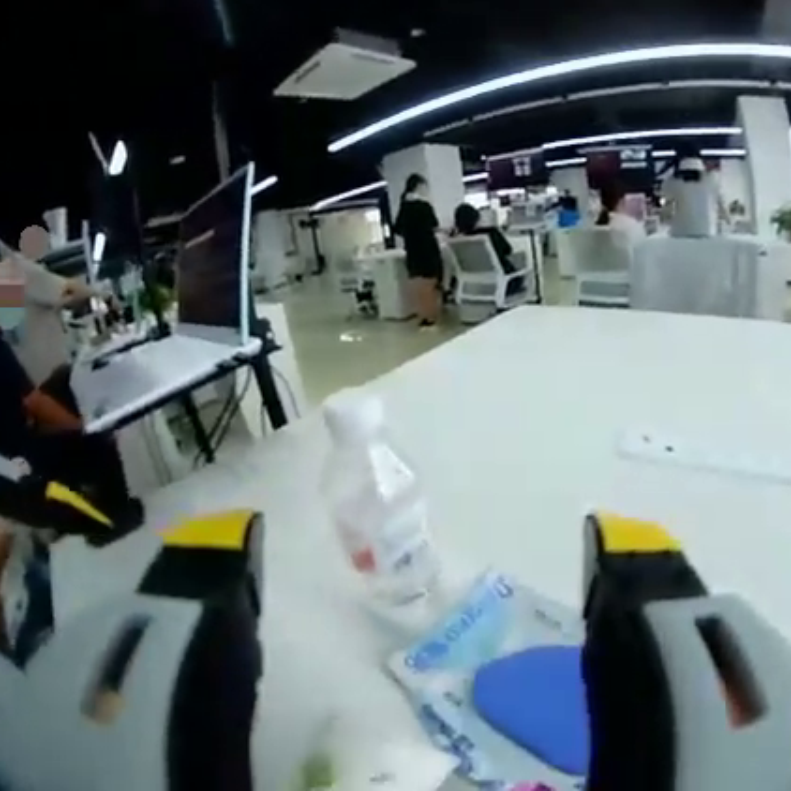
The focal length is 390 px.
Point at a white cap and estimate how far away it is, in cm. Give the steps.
Position in the image: (355, 411)
Endpoints: (327, 422), (383, 408)
Apparent size = √((383 - 327)² + (422 - 408)²) = 58 px
Physical size ≈ 3.1 cm
Depth = focal length · physical size / apparent size = 390 · 3.1 / 58 = 20.8 cm
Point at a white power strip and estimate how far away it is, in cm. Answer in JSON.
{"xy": [638, 443], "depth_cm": 38.7}
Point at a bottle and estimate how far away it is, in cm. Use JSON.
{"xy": [368, 482], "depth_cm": 20.3}
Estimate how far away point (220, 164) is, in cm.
55.4
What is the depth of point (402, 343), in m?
3.627
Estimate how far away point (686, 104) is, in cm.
370.2
